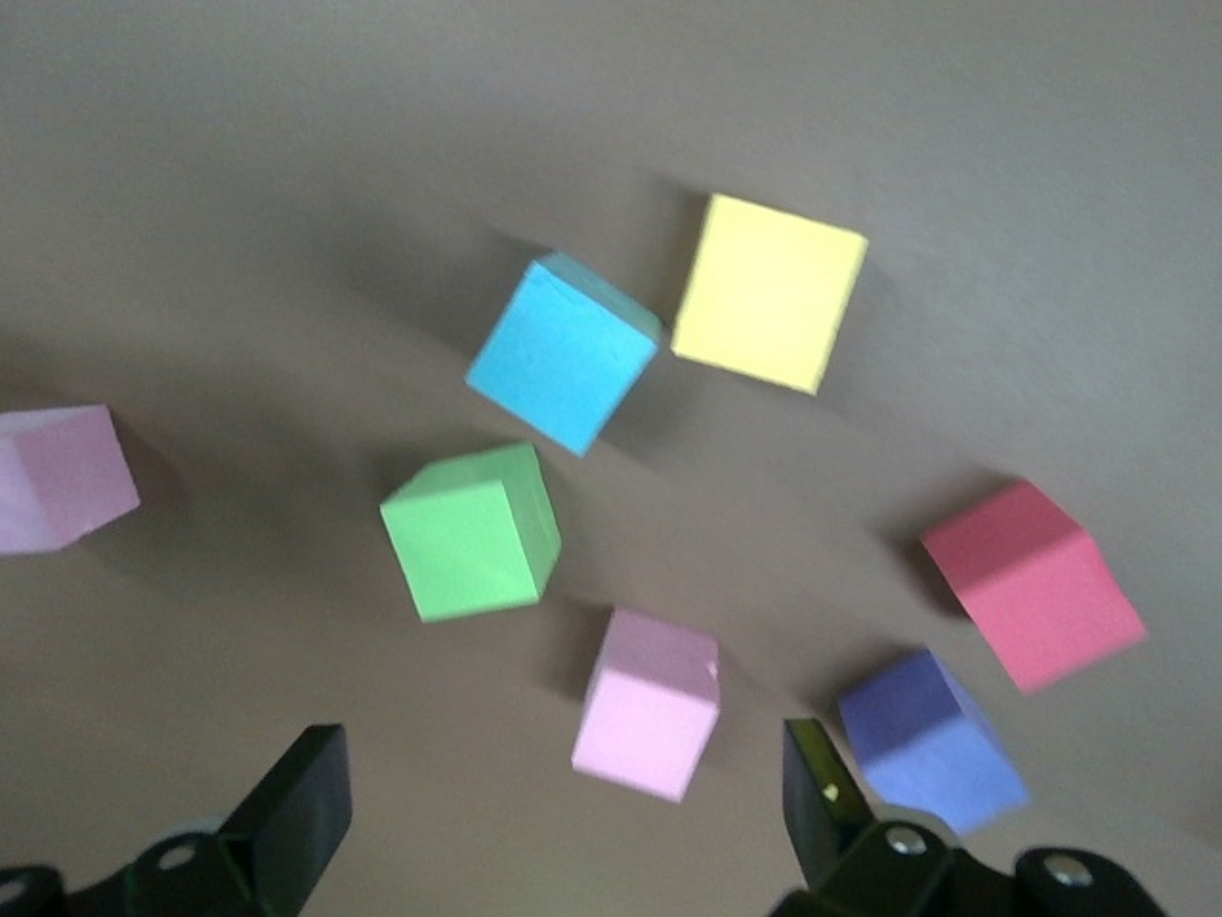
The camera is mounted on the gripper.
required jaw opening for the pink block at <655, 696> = 62 mm
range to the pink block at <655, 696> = 356 mm
